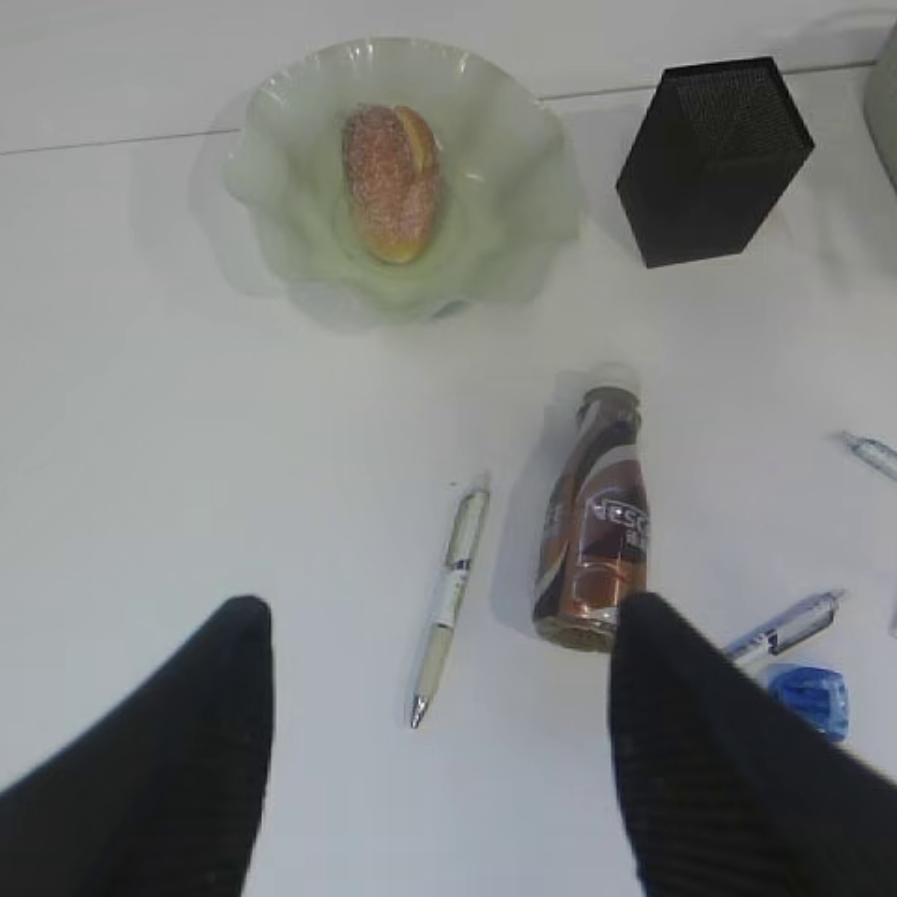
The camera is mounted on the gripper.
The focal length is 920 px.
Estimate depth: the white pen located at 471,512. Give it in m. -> Depth: 0.531m.
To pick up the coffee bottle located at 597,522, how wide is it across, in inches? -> Best guess: 2.0in.
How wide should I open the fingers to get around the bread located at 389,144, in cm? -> Around 5.6cm, I'd say.
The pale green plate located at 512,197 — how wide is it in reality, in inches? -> 8.1in
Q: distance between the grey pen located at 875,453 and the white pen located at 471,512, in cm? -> roughly 25.6cm
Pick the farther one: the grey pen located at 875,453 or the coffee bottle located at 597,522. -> The grey pen is deeper.
